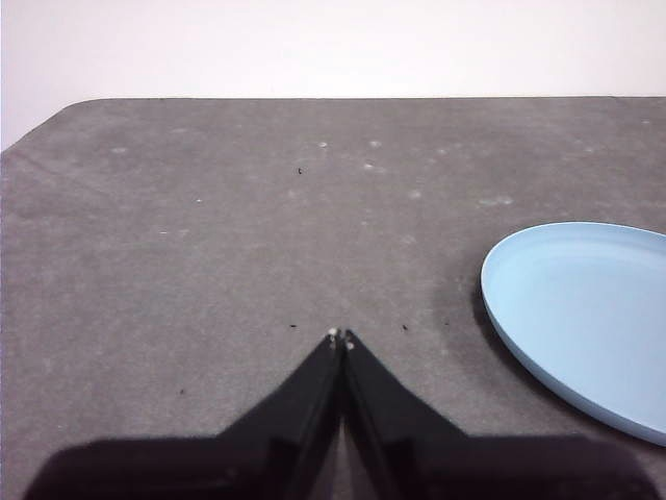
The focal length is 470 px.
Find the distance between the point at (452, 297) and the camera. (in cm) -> 34 cm
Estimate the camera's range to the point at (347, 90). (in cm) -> 75 cm
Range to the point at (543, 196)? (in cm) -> 47 cm
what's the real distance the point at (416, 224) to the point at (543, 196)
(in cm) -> 15 cm
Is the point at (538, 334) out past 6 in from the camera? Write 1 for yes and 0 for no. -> 1
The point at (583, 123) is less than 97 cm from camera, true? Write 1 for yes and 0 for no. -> 1
